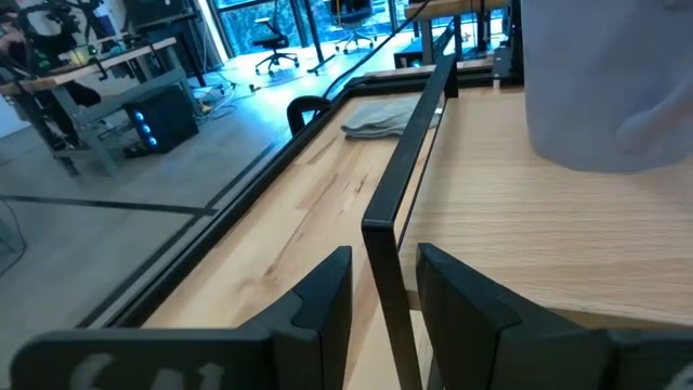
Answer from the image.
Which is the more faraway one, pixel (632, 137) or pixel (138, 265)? Pixel (138, 265).
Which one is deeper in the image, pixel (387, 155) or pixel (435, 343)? Pixel (387, 155).
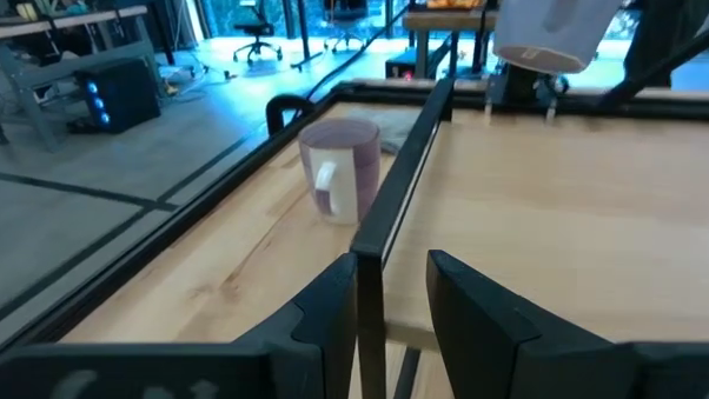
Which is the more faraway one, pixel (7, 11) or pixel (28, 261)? Pixel (7, 11).
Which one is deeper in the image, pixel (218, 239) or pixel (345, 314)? Pixel (218, 239).
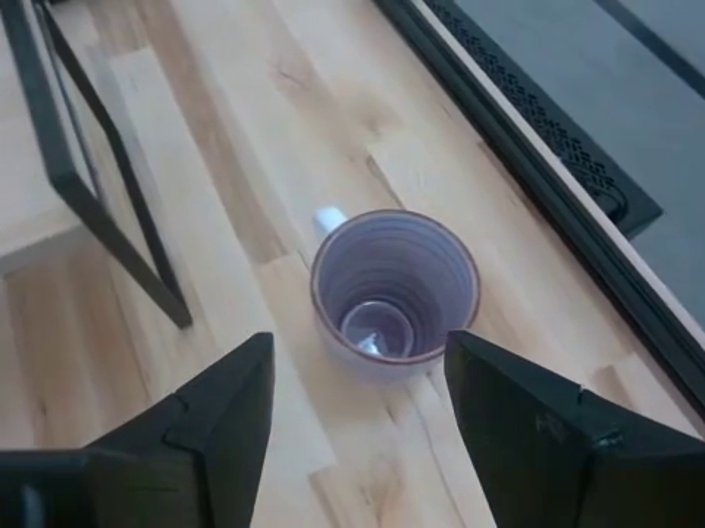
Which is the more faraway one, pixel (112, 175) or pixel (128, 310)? Pixel (112, 175).
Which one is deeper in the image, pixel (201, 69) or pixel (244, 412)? Pixel (201, 69).
